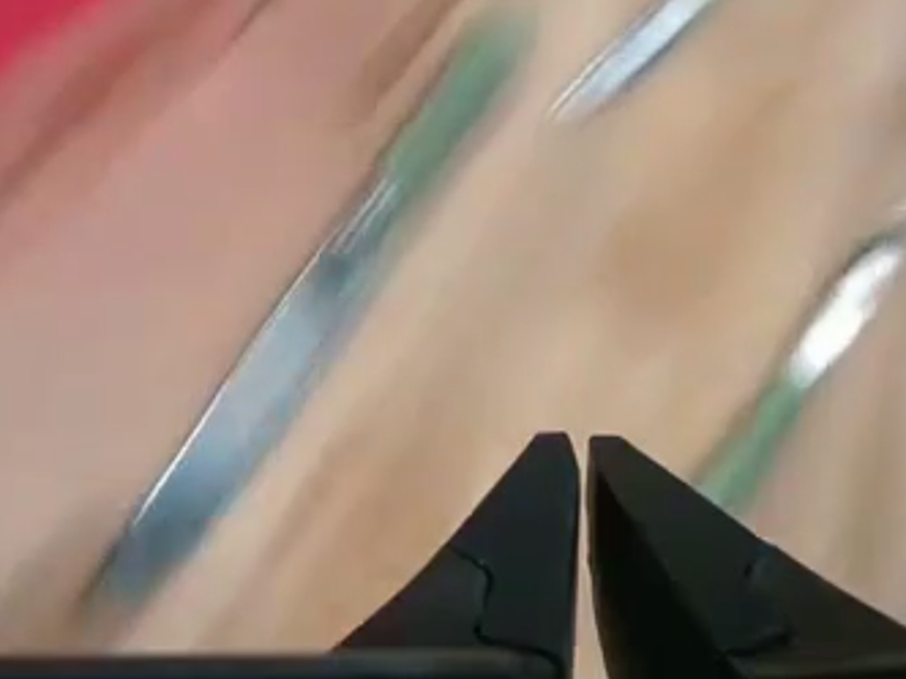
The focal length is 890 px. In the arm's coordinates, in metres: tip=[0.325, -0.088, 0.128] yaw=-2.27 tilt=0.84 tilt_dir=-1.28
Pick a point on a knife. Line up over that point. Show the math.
Knife: at (296, 344)
Spot straight below the gripper: (257, 540)
Offset right in the image ≈ 0.005 m
Offset up in the image ≈ 0.051 m
Image right, in the arm's axes = (cos(yaw), sin(yaw)) = (cos(-2.27), sin(-2.27)) = (-0.644, -0.765)
Image up, in the arm's axes = (-sin(yaw), cos(yaw)) = (0.765, -0.644)
Move = offset right * image right + offset up * image up = 0.005 * (-0.644, -0.765) + 0.051 * (0.765, -0.644) = (0.036, -0.037) m
New position = tip + move = (0.325, -0.088) + (0.036, -0.037) = (0.361, -0.125) m
Distance to move = sqrt(0.036^2 + (-0.037)^2) = 0.052 m
Lined up already (within 0.02 m)? 0.052 >= 0.02, so no
